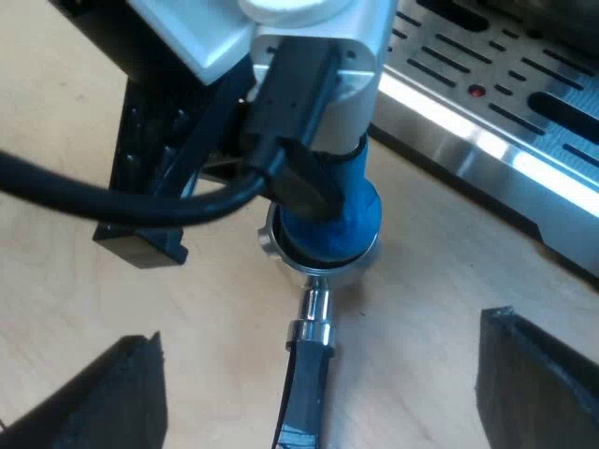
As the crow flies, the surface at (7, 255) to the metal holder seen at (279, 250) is 19 cm.
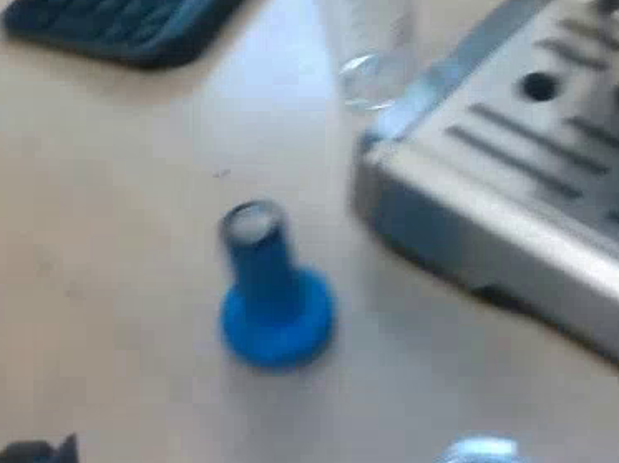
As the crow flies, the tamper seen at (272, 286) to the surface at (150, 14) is 23 cm.
